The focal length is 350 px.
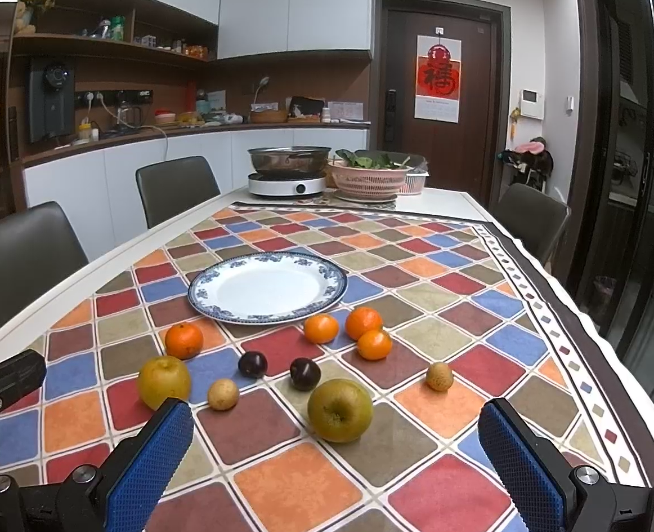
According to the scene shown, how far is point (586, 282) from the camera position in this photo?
5.485 feet

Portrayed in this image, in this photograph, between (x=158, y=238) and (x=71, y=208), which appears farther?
(x=71, y=208)

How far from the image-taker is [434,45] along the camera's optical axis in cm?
209.3

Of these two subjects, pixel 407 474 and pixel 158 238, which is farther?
pixel 158 238

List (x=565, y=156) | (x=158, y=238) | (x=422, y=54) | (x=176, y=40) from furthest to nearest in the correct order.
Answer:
(x=422, y=54)
(x=176, y=40)
(x=565, y=156)
(x=158, y=238)

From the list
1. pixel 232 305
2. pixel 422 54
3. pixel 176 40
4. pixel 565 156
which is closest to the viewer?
pixel 232 305

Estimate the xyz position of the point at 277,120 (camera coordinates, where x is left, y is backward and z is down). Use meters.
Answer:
(0.326, -2.143, -0.965)

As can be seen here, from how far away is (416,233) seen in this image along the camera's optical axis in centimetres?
73.4

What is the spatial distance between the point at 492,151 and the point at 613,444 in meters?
2.458

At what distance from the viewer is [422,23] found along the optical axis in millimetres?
2045

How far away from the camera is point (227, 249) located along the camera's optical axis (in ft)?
2.045

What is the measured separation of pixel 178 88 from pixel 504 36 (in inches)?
90.05

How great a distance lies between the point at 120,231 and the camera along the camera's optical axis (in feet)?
4.040

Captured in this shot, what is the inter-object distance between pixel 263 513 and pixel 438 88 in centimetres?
264.6

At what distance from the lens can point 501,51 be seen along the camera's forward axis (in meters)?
1.889

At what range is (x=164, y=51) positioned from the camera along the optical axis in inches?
61.19

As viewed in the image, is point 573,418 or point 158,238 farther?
point 158,238

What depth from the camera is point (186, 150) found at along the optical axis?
1.636 metres

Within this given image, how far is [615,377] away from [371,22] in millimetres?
2178

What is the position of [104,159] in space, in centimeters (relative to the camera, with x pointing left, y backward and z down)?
(84.7, -109.2, -42.7)

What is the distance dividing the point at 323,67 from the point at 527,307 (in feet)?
7.330

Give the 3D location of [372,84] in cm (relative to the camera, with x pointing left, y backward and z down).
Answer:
(-29.7, -212.7, -124.4)

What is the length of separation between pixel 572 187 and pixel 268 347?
1.993 m
